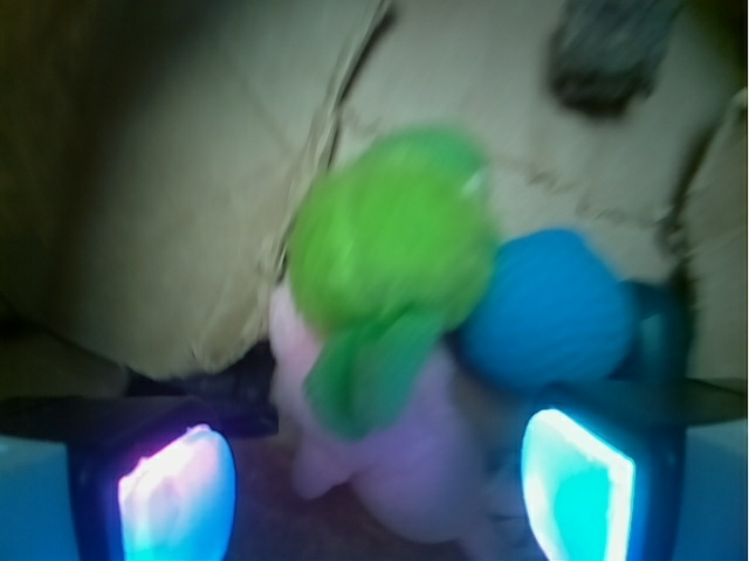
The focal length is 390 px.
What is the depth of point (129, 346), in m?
0.12
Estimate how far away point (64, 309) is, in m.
0.12
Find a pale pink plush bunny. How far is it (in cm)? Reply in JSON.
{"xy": [397, 461], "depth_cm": 8.5}
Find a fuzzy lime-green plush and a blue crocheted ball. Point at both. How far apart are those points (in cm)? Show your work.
Fuzzy lime-green plush: at (392, 253), depth ≈ 6.6 cm
Blue crocheted ball: at (550, 310), depth ≈ 8.2 cm
Difference in the image plane ≈ 3.7 cm
Depth difference = 8.2 - 6.6 = 1.6 cm
Total distance = √(difference in the image plane² + depth difference²) = √(3.7² + 1.6²) = 4.0 cm
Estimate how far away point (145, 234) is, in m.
0.12
